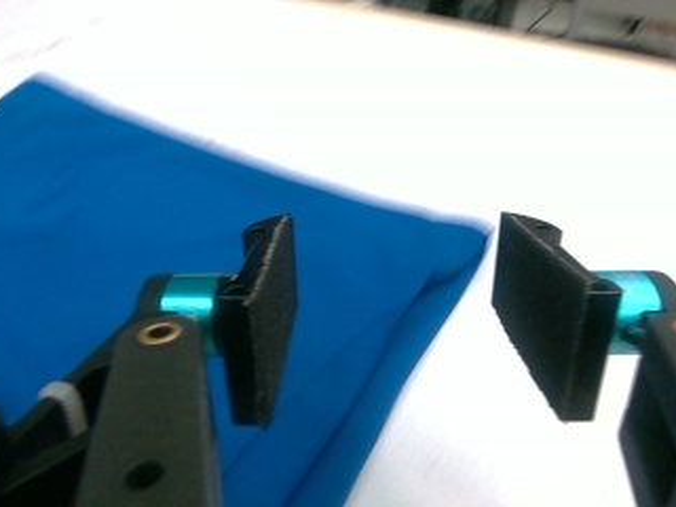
Compare the depth of the spot at x=214, y=343 and the spot at x=186, y=182; which is closer to the camera? Tell me briefly.
The spot at x=214, y=343 is closest.

Which one's nearer, the spot at x=216, y=315 or the spot at x=423, y=32? Tell me briefly.
Looks like the spot at x=216, y=315.

Which is further into the scene, the spot at x=379, y=203 or the spot at x=258, y=330? Tell me briefly.
The spot at x=379, y=203 is more distant.

Between the spot at x=216, y=315 and the spot at x=214, y=343, what's the distance, in m? Tell me briefly.
Around 0.005 metres.

Estimate the distance between the camera and the spot at x=315, y=425. Measure in m. Tell me briefly.
0.166 metres or so.

